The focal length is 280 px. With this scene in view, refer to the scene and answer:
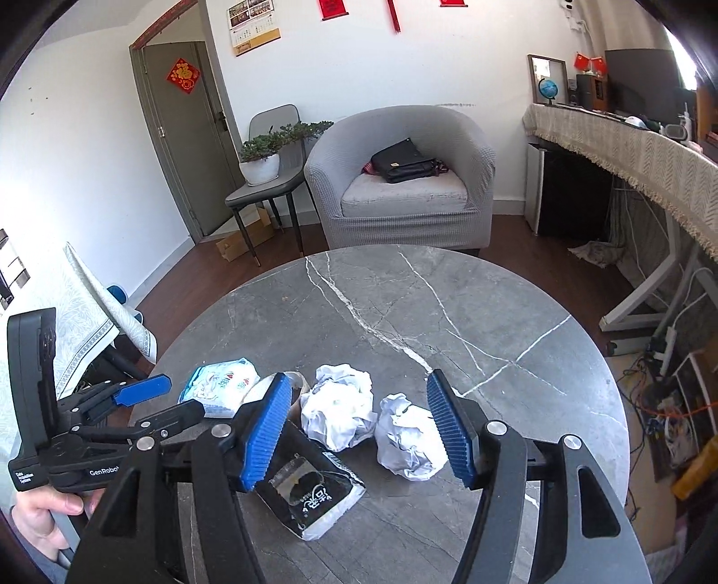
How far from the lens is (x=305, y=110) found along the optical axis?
1268 mm

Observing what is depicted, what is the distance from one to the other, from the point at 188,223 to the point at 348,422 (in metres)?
2.50

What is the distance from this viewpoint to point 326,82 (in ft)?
3.75

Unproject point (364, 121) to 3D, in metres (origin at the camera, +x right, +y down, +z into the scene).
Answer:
(0.031, -0.899, 1.157)

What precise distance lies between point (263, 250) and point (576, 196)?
72.16 inches

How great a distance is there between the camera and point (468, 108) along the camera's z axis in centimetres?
109.5

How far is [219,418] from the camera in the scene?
0.20m

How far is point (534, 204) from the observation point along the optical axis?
3.811 ft

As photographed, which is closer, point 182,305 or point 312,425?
point 312,425

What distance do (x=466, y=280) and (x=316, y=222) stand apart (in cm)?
161.1

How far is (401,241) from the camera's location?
1.04 meters

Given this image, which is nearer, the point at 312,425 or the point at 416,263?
the point at 312,425

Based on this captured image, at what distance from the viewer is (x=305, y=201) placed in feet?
5.48

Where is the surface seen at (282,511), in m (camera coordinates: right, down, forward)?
(-0.045, 0.124, 0.125)

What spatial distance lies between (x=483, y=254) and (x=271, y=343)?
45.68 inches

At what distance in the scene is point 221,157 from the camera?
2178 millimetres

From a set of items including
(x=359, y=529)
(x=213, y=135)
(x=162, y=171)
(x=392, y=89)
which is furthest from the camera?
(x=213, y=135)

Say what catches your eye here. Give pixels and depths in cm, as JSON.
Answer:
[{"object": "black snack wrapper", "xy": [310, 494], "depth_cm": 13.0}]
